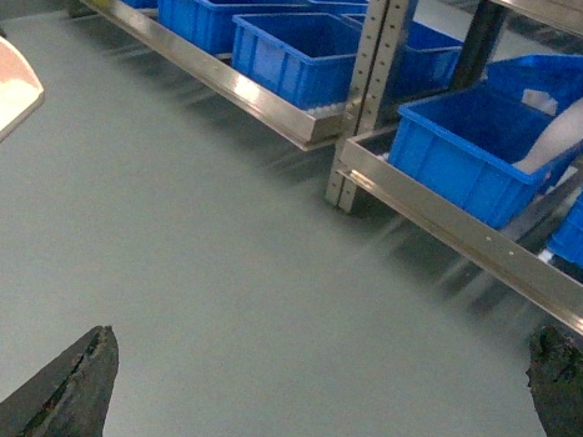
the spot at pixel (322, 194) camera depth: 1.82 m
straight-line distance the spot at pixel (226, 85) to the spot at pixel (478, 300): 1.05 m
distance camera to the spot at pixel (447, 83): 2.04 m
the spot at pixel (478, 300) camera depth: 1.52 m
the spot at pixel (267, 86) depth: 1.57 m
Euclidean the spot at pixel (447, 83)–the spot at pixel (267, 86): 0.85 m
farther of the spot at pixel (156, 34) and the spot at pixel (538, 100): the spot at pixel (156, 34)
